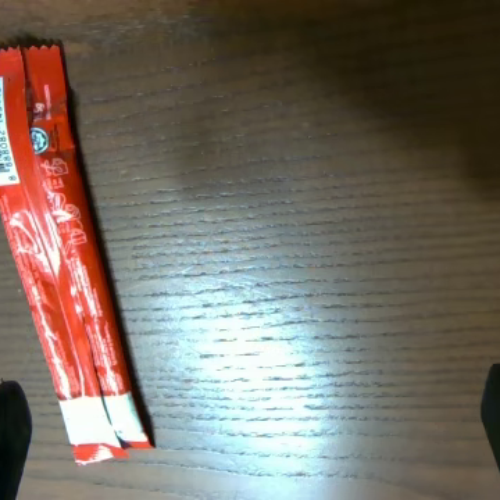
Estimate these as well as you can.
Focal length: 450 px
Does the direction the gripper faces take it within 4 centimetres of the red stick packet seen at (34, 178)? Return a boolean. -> False
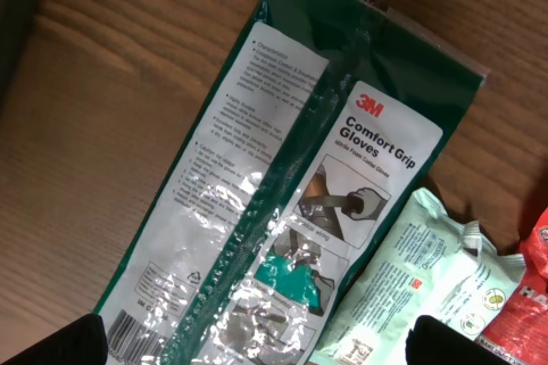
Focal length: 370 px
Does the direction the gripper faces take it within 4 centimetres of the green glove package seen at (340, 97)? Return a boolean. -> False
